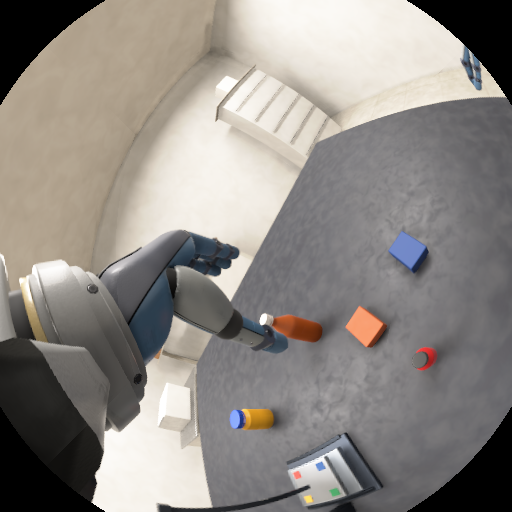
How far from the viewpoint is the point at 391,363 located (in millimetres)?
235

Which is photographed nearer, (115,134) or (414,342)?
(414,342)

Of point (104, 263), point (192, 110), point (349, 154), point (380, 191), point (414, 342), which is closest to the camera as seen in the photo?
point (414, 342)

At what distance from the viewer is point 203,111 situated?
237.9 cm

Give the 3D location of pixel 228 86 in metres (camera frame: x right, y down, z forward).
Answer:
(-0.409, -2.521, 1.788)

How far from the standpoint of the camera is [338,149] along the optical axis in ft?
2.410

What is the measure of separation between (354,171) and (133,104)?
10.100ft

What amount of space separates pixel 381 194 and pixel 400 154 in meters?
0.174

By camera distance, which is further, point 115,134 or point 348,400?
point 115,134

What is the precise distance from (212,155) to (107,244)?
8.503 feet

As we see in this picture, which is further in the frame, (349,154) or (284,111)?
(284,111)

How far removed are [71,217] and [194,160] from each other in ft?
7.284

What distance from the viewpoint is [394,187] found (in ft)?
1.255

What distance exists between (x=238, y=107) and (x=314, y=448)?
2.993 meters

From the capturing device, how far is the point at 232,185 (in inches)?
115.68

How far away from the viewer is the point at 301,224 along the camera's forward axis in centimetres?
79.1

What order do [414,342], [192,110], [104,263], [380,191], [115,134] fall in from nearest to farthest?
1. [414,342]
2. [380,191]
3. [115,134]
4. [192,110]
5. [104,263]

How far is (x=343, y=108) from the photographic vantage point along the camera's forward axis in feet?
7.876

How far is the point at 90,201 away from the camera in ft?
6.182

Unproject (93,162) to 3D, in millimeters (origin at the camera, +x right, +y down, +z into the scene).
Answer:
(-2273, -1308, 1510)

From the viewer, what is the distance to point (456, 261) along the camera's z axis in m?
0.185

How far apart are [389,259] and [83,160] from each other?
297.3 cm

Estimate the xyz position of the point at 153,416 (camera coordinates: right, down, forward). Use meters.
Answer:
(-1.796, 2.812, 1.849)
